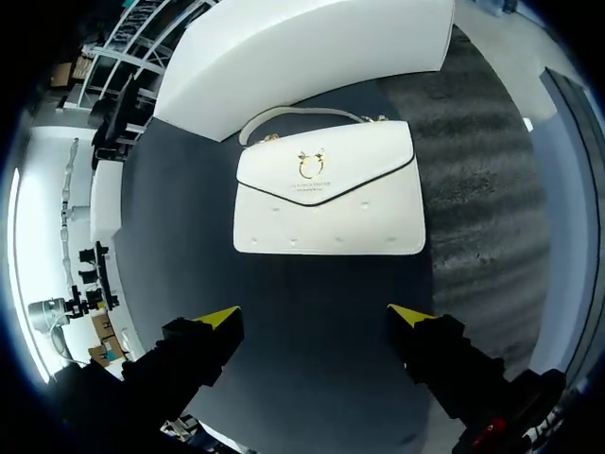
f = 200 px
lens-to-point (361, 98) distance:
21 centimetres.
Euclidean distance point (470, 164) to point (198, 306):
52 centimetres.
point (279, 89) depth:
21 centimetres.
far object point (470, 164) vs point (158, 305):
Point (158, 305).
